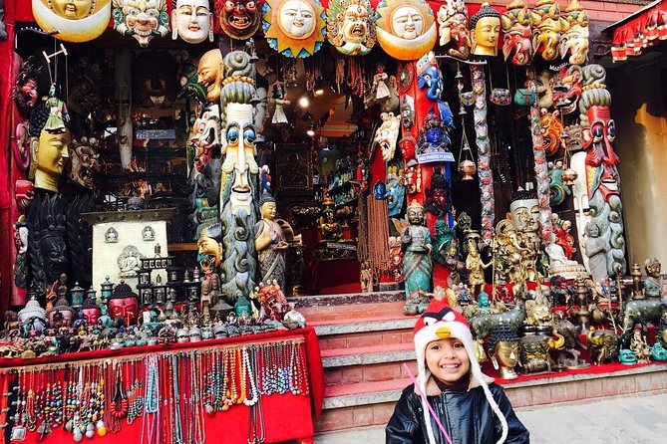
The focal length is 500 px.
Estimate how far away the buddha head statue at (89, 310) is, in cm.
475.8
